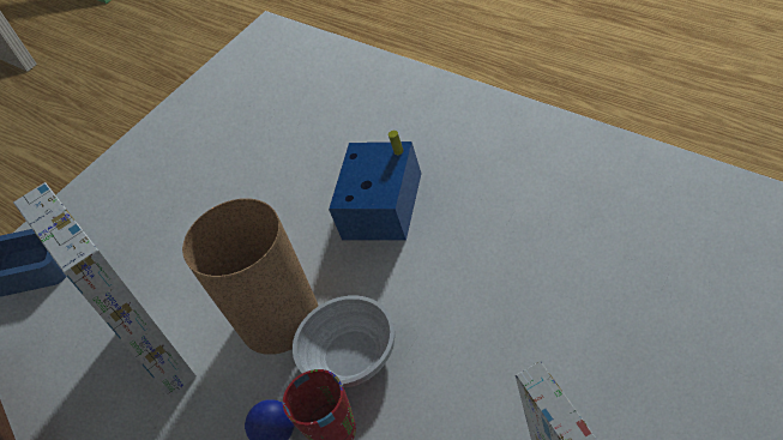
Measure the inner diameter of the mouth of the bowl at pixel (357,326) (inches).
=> Around 3.3 inches.
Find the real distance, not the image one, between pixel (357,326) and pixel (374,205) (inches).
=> Around 4.5 inches.
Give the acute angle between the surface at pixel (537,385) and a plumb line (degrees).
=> Around 90°.
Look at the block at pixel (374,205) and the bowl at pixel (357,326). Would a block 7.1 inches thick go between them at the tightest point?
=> No.
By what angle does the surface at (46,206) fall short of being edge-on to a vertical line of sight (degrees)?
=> Around 90°.
